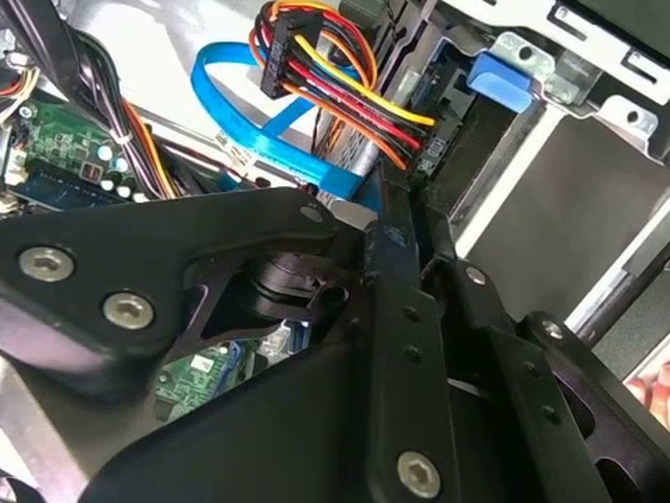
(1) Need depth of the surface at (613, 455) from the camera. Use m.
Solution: 0.099 m
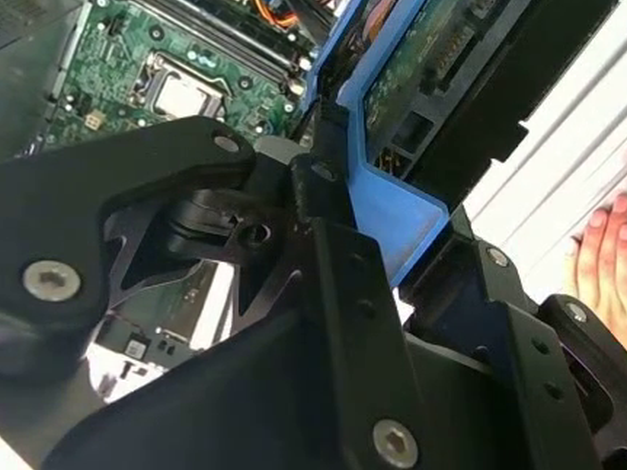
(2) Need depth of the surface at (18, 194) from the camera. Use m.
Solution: 0.079 m
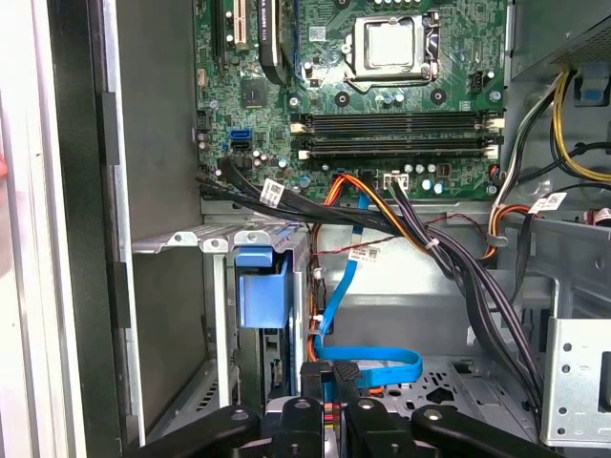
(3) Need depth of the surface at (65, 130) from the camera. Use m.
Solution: 0.164 m
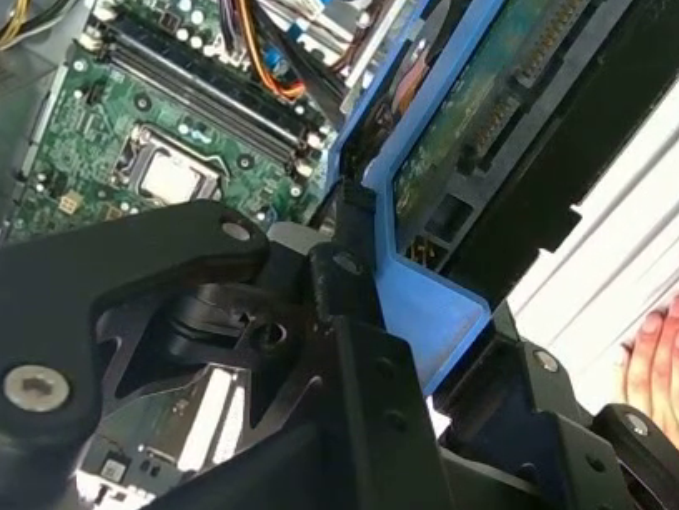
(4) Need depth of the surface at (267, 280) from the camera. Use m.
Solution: 0.117 m
